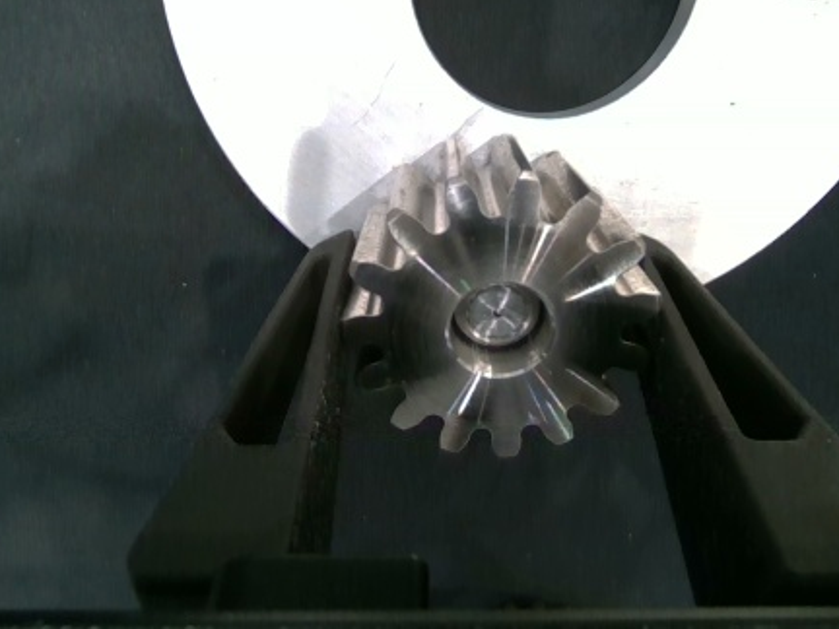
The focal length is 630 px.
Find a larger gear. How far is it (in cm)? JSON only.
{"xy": [498, 325], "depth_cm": 10.3}
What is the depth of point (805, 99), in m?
0.117
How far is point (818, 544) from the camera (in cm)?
6.5
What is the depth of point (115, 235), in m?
0.136
